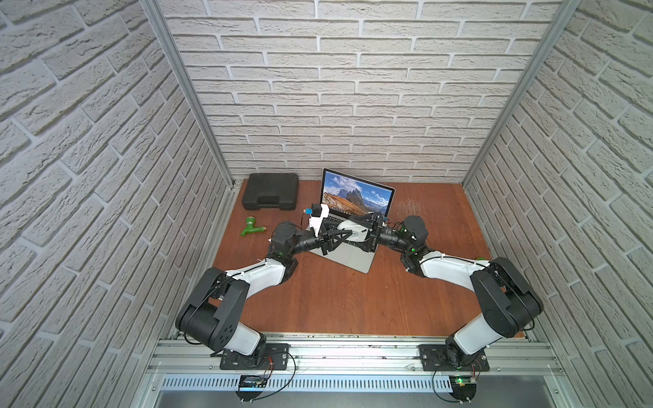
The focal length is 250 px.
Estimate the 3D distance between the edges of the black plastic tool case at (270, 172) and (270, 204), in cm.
17.5
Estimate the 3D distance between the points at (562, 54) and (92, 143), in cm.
127.5
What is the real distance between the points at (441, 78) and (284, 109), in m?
0.59
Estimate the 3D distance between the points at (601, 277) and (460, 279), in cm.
40.1
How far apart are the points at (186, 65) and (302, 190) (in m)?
0.65
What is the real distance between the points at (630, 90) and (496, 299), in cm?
57.7
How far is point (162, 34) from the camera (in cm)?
75.1
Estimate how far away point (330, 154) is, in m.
1.14
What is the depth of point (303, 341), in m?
0.81
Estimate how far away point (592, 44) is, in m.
0.65
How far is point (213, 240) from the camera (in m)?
1.07
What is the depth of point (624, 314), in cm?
57.4
